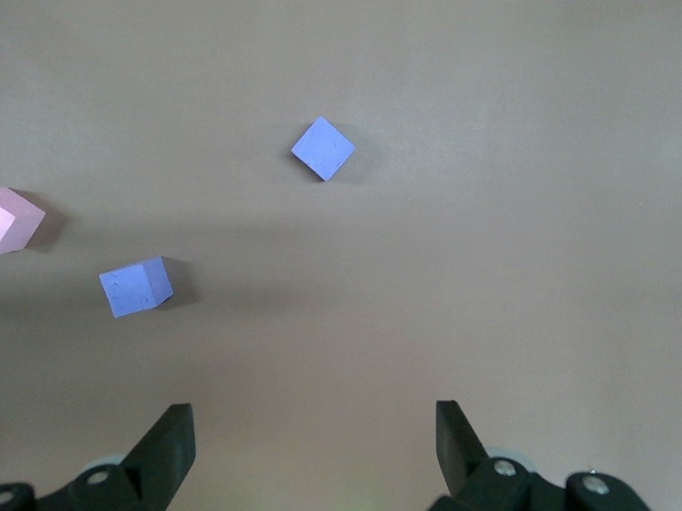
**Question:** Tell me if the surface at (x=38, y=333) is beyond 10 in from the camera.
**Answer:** yes

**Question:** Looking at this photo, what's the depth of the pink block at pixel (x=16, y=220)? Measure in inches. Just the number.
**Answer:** 20.4

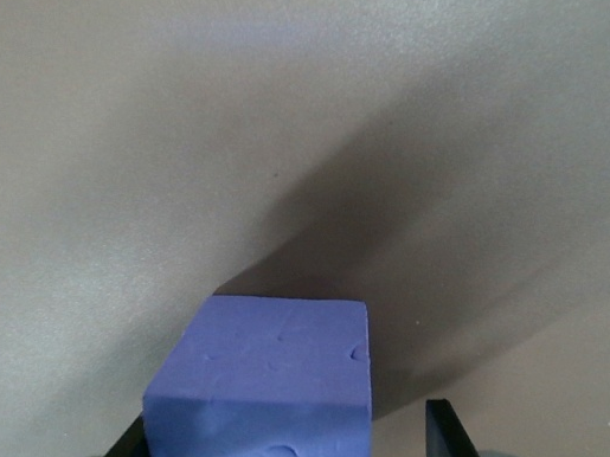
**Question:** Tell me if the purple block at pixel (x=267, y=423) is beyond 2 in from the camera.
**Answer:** yes

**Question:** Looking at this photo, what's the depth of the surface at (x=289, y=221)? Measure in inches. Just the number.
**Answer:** 6.4

